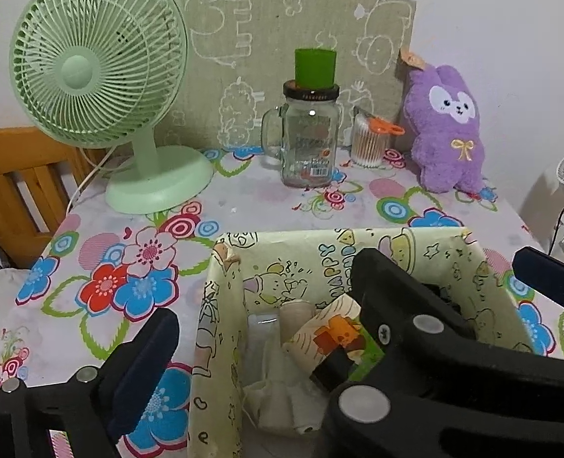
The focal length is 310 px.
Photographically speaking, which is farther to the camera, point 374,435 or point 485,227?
point 485,227

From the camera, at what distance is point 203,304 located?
0.161 meters

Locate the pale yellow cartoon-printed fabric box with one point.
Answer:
[396, 254]

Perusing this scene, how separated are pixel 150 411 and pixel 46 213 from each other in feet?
1.974

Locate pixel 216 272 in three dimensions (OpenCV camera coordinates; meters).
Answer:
(-0.039, 0.026, 0.180)

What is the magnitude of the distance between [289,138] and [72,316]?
0.332 meters

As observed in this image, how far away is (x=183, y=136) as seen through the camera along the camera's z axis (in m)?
0.509

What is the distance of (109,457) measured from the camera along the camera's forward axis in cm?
4.3

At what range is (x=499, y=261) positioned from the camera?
310mm

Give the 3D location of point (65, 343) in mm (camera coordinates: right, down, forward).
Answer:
(-214, 112, 230)

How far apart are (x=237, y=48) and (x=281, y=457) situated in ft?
1.679

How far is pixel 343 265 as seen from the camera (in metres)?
0.218

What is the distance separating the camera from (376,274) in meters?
0.086

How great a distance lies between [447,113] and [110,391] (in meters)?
0.488

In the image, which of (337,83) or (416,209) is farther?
(337,83)

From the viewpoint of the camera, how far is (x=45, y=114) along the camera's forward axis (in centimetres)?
23.9

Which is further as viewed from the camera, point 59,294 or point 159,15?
point 59,294

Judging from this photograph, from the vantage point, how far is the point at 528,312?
249 mm
